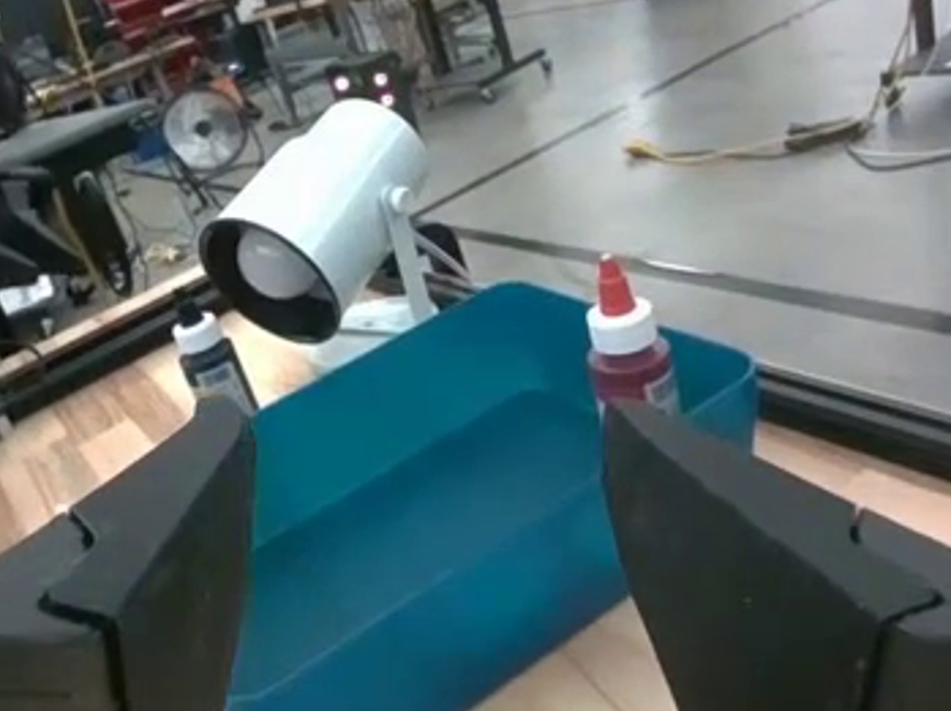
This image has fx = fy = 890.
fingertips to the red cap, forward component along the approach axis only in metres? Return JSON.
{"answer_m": 0.254}
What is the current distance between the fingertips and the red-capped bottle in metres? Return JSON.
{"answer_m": 0.288}
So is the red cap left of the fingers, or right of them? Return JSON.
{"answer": "right"}
